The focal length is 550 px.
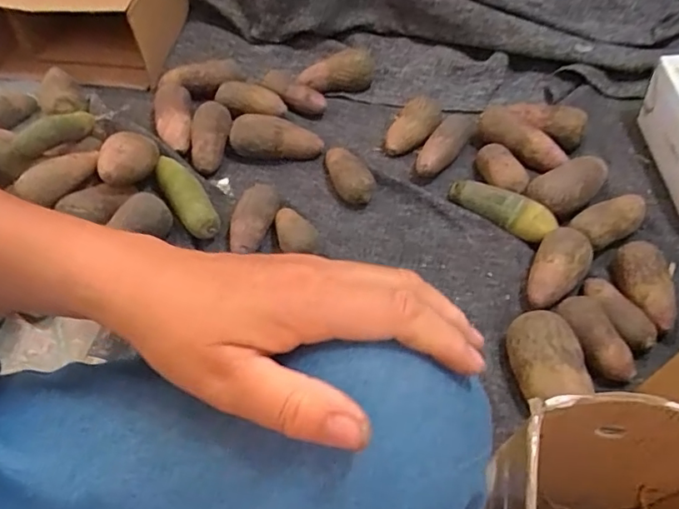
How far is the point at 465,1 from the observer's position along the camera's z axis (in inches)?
48.31

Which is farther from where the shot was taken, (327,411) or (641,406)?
(641,406)

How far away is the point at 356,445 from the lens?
0.187 meters

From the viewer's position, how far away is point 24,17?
112.0 centimetres

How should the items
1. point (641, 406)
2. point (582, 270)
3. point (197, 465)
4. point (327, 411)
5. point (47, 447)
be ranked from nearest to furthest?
point (327, 411)
point (197, 465)
point (47, 447)
point (641, 406)
point (582, 270)

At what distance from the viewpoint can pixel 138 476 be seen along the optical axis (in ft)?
0.717

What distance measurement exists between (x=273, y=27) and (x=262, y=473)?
49.38 inches

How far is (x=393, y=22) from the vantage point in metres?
1.282

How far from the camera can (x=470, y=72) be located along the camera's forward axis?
1.225m

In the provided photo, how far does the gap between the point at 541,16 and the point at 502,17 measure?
0.099 meters

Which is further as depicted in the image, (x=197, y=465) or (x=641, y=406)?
(x=641, y=406)

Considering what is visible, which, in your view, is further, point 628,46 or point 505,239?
point 628,46

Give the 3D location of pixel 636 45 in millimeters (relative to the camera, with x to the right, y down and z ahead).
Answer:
(644, -454, 1227)

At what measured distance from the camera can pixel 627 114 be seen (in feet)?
3.899

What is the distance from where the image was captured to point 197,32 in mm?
1320

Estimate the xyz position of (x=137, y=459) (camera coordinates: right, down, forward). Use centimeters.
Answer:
(-8.3, 8.4, 22.2)

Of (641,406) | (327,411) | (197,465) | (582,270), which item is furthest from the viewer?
(582,270)

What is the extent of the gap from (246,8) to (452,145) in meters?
0.648

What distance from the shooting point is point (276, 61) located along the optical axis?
4.146 feet

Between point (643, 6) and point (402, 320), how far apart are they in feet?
4.519

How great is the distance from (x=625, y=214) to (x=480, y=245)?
23.6cm

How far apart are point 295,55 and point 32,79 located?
22.77 inches

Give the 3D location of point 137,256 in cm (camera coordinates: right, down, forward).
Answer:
(-8.8, 0.1, 23.8)
